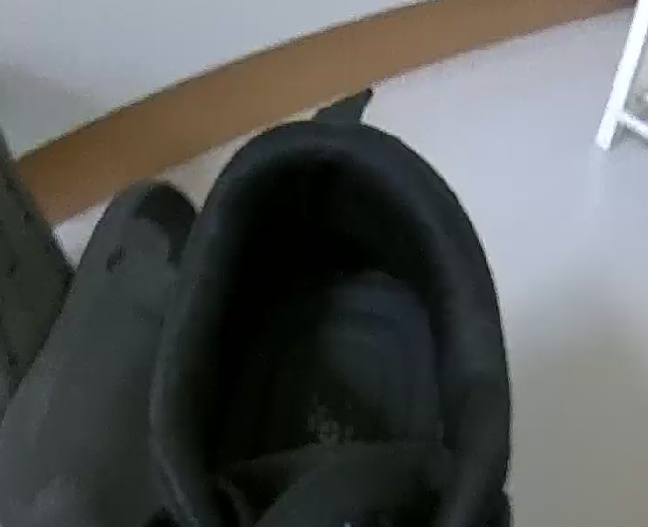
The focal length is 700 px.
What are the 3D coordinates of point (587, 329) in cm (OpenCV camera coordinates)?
(19.6, 4.2, 48.8)

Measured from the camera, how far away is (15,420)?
1.037ft

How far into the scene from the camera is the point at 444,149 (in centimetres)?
63.7

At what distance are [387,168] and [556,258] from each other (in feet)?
1.388

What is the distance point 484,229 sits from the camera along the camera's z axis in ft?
1.840

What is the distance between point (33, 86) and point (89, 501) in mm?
319

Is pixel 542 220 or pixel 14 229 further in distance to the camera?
pixel 542 220

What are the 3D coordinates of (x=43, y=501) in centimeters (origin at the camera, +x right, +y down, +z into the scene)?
(-12.9, 10.3, 28.3)

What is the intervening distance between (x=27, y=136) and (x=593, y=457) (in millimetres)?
463

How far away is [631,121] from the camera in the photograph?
61.3 cm

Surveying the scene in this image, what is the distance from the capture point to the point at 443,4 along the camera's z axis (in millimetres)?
668

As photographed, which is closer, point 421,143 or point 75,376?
point 75,376

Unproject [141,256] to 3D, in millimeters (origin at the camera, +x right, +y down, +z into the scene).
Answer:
(-99, -6, 372)

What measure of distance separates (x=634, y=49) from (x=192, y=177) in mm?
418

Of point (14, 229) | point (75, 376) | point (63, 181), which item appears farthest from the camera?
point (63, 181)

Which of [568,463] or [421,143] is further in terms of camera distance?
[421,143]

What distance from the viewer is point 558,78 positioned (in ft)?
2.412

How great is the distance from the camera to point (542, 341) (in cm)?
48.1

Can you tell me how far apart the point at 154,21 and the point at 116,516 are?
366 millimetres

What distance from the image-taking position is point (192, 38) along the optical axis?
0.530m

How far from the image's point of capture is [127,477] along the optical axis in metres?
0.313

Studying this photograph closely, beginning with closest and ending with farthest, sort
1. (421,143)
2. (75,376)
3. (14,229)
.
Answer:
1. (75,376)
2. (14,229)
3. (421,143)

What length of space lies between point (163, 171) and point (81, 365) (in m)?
0.302
